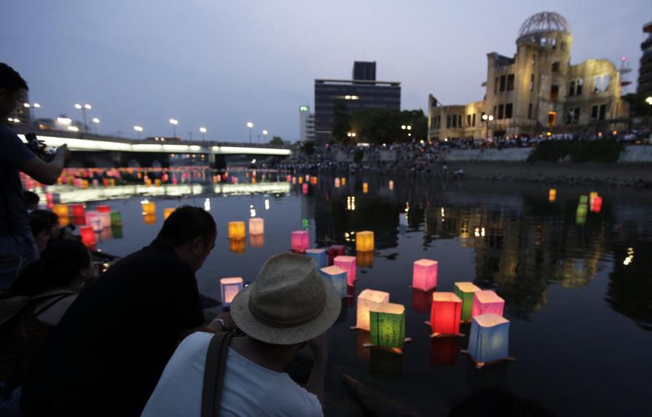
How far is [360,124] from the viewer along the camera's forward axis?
261ft

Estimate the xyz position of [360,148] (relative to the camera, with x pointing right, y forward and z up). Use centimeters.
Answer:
(687, 6888, 1213)

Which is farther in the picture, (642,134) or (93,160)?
(93,160)

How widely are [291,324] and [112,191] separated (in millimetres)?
29141

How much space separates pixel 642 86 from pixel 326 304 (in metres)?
71.7

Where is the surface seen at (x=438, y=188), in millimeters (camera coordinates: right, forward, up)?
(8526, 25922, 1485)

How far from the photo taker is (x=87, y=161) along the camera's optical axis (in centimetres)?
6769

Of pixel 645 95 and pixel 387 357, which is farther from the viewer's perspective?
pixel 645 95

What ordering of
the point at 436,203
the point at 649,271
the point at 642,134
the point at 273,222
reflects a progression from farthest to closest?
1. the point at 642,134
2. the point at 436,203
3. the point at 273,222
4. the point at 649,271

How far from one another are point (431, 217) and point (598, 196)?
13.4m

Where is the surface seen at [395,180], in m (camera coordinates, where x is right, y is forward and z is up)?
(6.92, 34.31, 2.77)

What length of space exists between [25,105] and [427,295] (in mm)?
58076

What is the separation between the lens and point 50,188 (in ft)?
89.9

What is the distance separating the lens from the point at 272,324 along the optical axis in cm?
145

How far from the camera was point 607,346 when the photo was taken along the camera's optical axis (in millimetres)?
4781

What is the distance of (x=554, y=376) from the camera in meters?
4.14

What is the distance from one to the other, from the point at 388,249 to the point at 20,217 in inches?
315

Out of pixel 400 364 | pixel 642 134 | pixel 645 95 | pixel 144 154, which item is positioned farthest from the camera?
pixel 144 154

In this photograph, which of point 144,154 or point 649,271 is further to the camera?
point 144,154

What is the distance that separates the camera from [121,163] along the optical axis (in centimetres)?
6844

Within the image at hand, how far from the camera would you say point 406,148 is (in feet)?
173

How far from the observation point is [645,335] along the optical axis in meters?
5.05

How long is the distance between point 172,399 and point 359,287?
5816 mm
